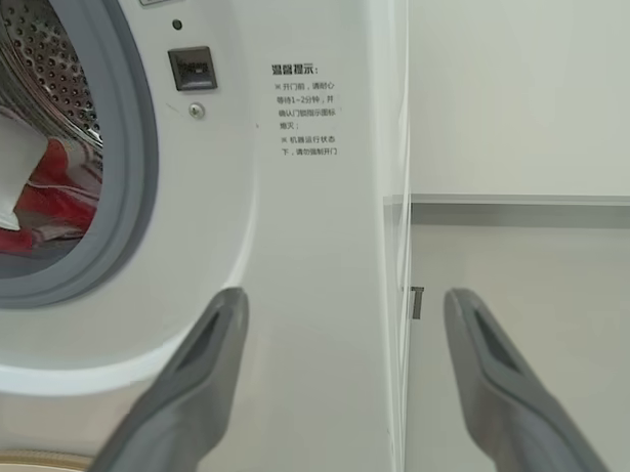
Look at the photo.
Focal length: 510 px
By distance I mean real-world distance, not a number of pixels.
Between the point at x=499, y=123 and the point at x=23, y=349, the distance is 74.2 centimeters.
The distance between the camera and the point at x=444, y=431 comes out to 58.6 centimeters.
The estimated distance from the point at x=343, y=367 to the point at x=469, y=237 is 67.9 centimeters.
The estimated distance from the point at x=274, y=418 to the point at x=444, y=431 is 29.9 centimeters.
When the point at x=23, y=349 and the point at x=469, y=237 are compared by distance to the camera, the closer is the point at x=23, y=349.
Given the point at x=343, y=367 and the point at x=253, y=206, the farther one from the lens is the point at x=343, y=367.
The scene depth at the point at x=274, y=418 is 37.5 centimeters.
